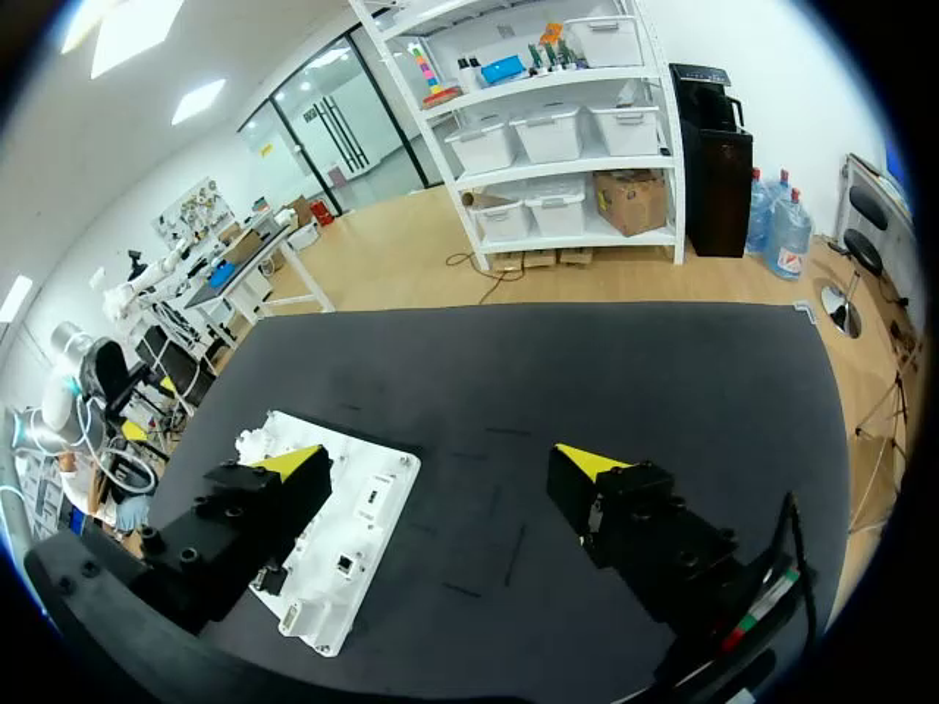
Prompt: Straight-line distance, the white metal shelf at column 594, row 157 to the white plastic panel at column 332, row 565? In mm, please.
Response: 1477 mm

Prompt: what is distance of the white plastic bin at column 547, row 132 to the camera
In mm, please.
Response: 1021 mm

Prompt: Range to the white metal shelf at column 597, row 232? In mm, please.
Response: 1339 mm

